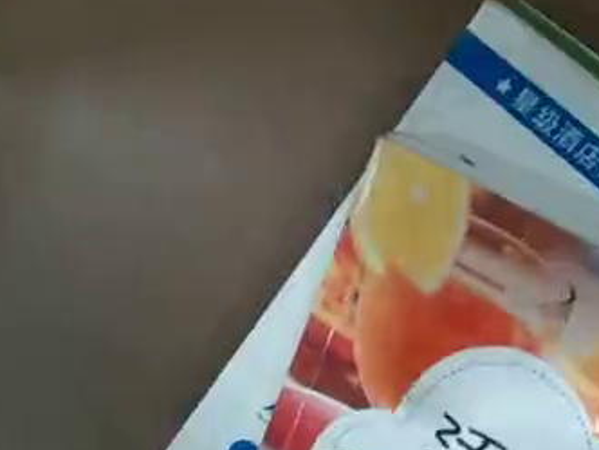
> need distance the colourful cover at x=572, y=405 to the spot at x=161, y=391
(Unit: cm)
It comes to 18.9 cm.
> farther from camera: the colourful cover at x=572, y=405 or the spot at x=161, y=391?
The spot at x=161, y=391, I'd say.
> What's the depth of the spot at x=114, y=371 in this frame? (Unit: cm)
Roughly 31.1 cm.
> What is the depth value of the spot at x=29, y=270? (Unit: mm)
329 mm from the camera.
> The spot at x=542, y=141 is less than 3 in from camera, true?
nope
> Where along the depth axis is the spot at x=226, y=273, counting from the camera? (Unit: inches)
10.7 in, roughly.
